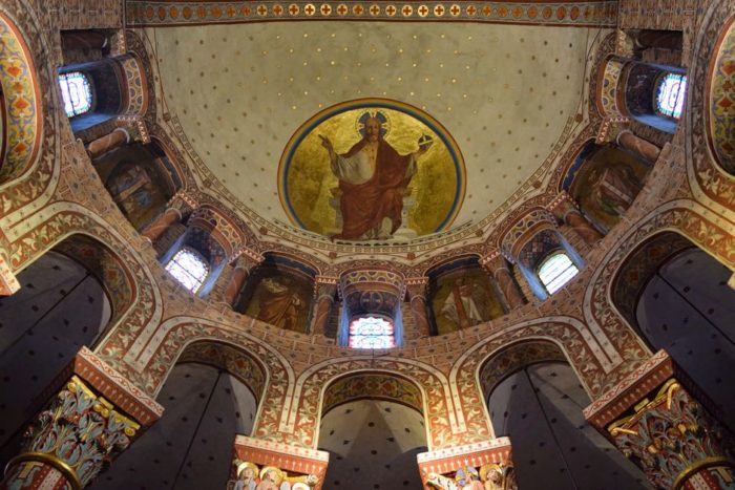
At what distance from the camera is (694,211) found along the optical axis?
434 inches

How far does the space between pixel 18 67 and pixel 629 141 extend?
12.1 m

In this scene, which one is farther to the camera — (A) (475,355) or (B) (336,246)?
(B) (336,246)

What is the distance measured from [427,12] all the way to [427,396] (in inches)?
432

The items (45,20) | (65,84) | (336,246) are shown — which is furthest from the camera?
(336,246)

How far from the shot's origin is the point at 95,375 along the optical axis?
33.2ft

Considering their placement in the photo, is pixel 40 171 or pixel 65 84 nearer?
pixel 40 171

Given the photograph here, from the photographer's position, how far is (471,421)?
1121 centimetres

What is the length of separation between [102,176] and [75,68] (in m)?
2.42

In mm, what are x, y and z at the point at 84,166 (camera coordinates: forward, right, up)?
(13008, -5552, 1545)

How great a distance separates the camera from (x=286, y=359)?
13000 millimetres

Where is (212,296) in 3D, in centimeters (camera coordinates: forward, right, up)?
(1441, -337, -112)

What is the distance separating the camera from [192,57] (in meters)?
17.5

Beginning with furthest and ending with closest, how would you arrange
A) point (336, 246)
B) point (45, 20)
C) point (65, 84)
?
point (336, 246)
point (65, 84)
point (45, 20)

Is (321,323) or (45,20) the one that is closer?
(45,20)

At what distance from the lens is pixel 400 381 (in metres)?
12.8

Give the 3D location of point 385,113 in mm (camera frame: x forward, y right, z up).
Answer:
(20109, 557, 3981)

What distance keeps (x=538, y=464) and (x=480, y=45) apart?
36.8 ft

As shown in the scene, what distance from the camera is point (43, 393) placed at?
1047cm

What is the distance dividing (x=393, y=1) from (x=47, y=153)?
1037 centimetres

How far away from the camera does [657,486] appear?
9.23 m

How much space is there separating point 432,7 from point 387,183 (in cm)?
501

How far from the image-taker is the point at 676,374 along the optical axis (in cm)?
969
